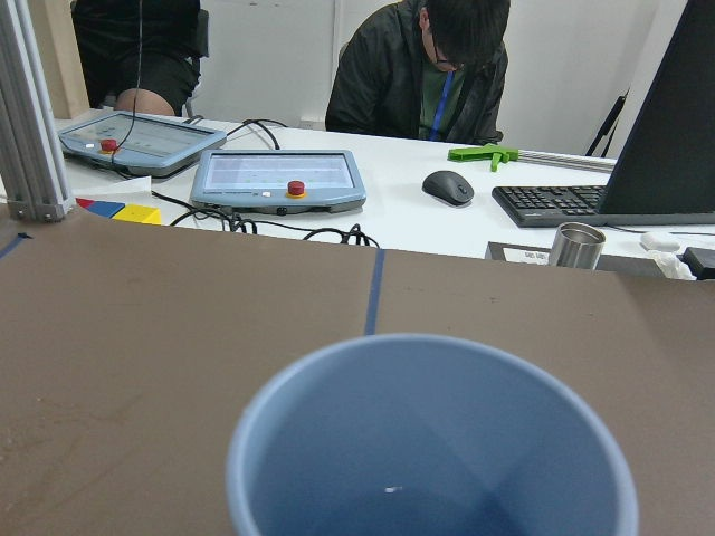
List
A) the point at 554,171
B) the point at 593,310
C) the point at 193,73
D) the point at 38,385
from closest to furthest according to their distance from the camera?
1. the point at 38,385
2. the point at 593,310
3. the point at 554,171
4. the point at 193,73

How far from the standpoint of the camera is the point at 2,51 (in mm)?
492

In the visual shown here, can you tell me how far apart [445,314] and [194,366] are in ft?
0.787

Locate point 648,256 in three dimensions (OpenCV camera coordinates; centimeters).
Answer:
(47.0, -1.6, 83.8)

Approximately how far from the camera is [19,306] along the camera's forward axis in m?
0.476

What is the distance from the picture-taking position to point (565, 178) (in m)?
1.096

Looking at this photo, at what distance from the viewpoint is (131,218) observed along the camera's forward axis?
2.394 feet

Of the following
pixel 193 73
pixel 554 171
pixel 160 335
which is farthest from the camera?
pixel 193 73

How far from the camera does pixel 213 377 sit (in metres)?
0.420

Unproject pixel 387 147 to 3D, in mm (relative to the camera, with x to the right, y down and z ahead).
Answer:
(64, -270, 1178)

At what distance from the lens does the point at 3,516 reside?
31.1cm

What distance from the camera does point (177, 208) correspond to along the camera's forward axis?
0.859 m

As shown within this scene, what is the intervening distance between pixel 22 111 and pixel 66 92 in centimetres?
74.7

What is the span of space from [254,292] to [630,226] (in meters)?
0.730

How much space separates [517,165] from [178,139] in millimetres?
723

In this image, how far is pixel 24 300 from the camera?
1.582ft

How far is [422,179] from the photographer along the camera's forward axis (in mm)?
1039

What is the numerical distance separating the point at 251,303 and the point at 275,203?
1.204 feet

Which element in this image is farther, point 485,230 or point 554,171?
point 554,171

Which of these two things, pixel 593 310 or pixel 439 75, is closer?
pixel 593 310

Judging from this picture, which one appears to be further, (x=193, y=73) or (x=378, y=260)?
(x=193, y=73)

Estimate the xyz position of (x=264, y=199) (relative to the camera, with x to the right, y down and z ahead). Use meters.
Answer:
(-0.156, -0.111, 0.854)

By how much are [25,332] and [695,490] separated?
1.785ft
